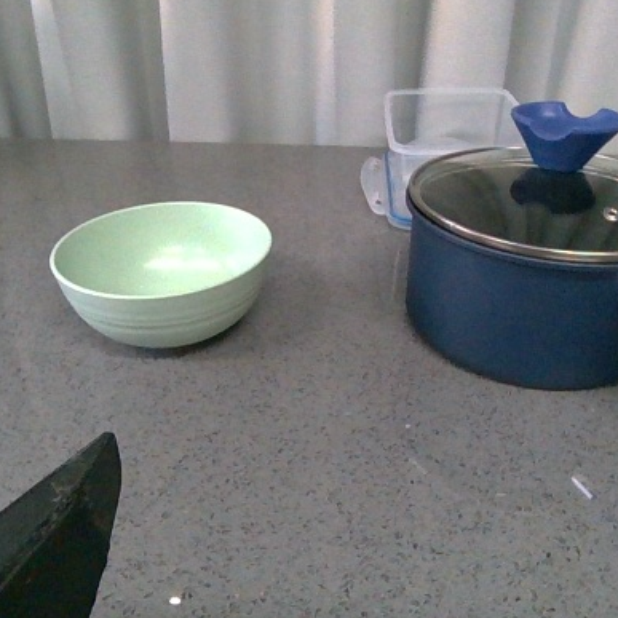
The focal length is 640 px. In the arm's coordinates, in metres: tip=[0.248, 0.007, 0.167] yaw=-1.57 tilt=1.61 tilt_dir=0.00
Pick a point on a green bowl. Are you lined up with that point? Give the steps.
Green bowl: pixel (160, 269)
Where the gripper would land if it went straight down: below the image
Gap right in the image ≈ -0.123 m
Gap up in the image ≈ 0.336 m
Image right, in the arm's axes = (cos(yaw), sin(yaw)) = (cos(-1.57), sin(-1.57)) = (0.001, -1.000)
Image up, in the arm's axes = (-sin(yaw), cos(yaw)) = (1.000, 0.001)
Move = gap right × image right + gap up × image up = -0.123 × (0.001, -1.000) + 0.336 × (1.000, 0.001) = (0.336, 0.123) m
Target = tip + move = (0.248, 0.007) + (0.336, 0.123) = (0.584, 0.130) m
Length of the move = √(0.336² + 0.123²) = 0.358 m
Lined up (within 0.02 m)? 0.358 ≥ 0.02, so no
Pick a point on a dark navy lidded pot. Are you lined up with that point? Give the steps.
Dark navy lidded pot: pixel (558, 259)
Where the gripper would land if it went straight down: below the image
Gap right in the image ≈ 0.108 m
Gap up in the image ≈ 0.208 m
Image right, in the arm's axes = (cos(yaw), sin(yaw)) = (cos(-1.57), sin(-1.57)) = (0.001, -1.000)
Image up, in the arm's axes = (-sin(yaw), cos(yaw)) = (1.000, 0.001)
Move = gap right × image right + gap up × image up = 0.108 × (0.001, -1.000) + 0.208 × (1.000, 0.001) = (0.208, -0.108) m
Target = tip + move = (0.248, 0.007) + (0.208, -0.108) = (0.456, -0.101) m
Length of the move = √(0.208² + (-0.108)²) = 0.234 m
Lined up (within 0.02 m)? 0.234 ≥ 0.02, so no
